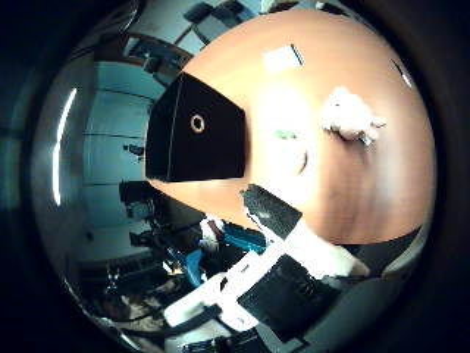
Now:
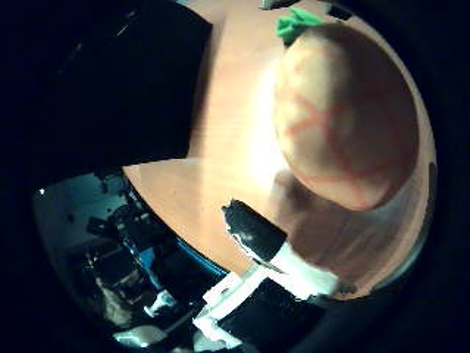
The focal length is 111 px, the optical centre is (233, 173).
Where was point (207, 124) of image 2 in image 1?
[252, 162]
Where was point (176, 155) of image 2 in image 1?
[241, 174]
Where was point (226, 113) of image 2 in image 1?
[260, 158]
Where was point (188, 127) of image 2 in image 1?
[244, 163]
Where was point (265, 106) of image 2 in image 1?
[272, 155]
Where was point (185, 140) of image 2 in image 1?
[243, 169]
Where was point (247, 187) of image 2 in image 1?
[270, 182]
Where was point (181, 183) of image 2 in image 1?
[239, 188]
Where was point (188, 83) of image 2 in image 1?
[242, 146]
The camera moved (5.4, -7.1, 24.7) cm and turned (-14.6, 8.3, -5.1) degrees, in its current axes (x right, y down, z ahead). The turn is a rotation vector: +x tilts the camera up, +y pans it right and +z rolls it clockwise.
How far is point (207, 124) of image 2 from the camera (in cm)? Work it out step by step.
Same point in image 1: (252, 162)
Lens distortion: small
With the camera's turn undone = (252, 162) rotated by (14.6, -8.3, 5.1) degrees = (239, 134)
Disparity in x = 239 − 207 = 32 px
Pixels from centre = 239 − 233 = 6 px
Depth = (focal length × move right − pixels from centre × move ahead) / disparity = (111 × 5.4 − 6 × 24.7) / 32 = (599.4 − 148.2) / 32 = 451.2 / 32 = 14.1 cm
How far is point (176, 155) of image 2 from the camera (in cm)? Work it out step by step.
Same point in image 1: (241, 174)
Lens distortion: small
With the camera's turn undone = (241, 174) rotated by (14.6, -8.3, 5.1) degrees = (226, 145)
Disparity in x = 226 − 176 = 50 px
Pixels from centre = 226 − 233 = -7 px
Depth = (focal length × move right − pixels from centre × move ahead) / disparity = (111 × 5.4 − (-7) × 24.7) / 50 = (599.4 − (-172.9)) / 50 = 772.3 / 50 = 15.4 cm
